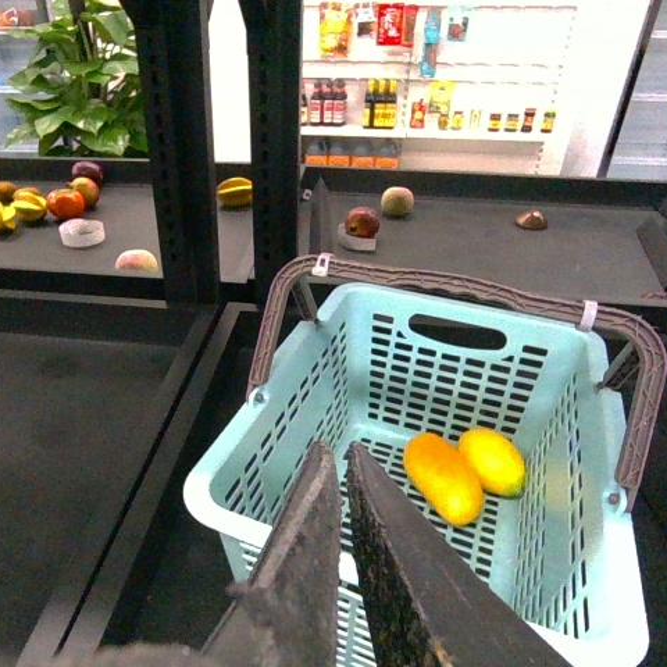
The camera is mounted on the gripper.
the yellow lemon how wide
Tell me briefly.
The yellow lemon measures 5.3 cm across.

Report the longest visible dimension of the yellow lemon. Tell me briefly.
Tip to tip, the yellow lemon measures about 8.3 cm.

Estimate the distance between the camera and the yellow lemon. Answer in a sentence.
The z-distance from the camera to the yellow lemon is 60.3 cm.

